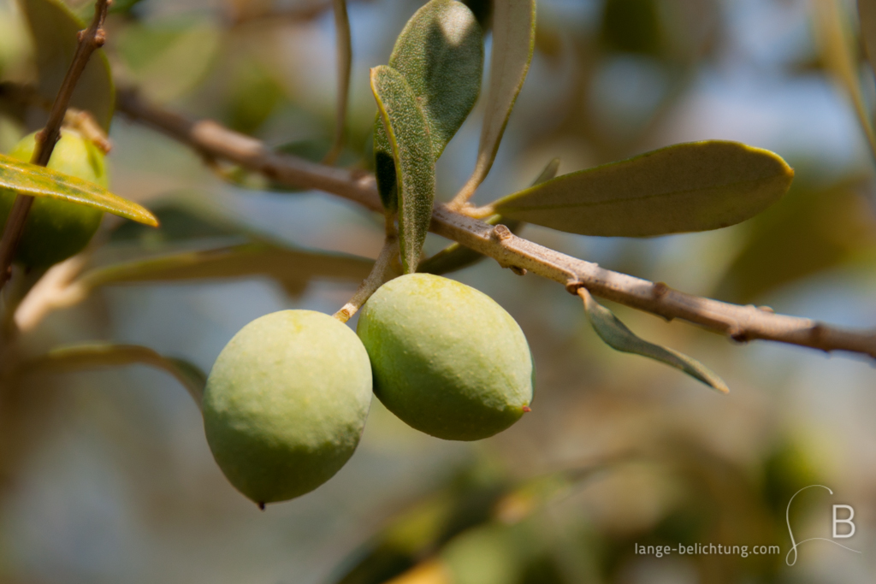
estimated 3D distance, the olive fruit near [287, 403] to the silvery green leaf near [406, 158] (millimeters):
33
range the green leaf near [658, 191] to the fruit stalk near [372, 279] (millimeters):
38
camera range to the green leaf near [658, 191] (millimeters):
113
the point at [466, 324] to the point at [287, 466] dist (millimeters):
26
